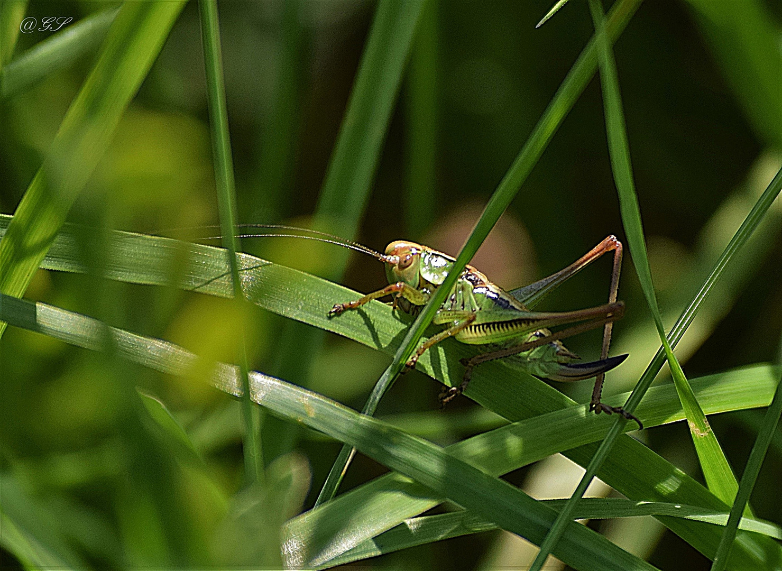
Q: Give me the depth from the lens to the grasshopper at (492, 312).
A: 0.065 meters
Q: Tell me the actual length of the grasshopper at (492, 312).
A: 0.032 meters
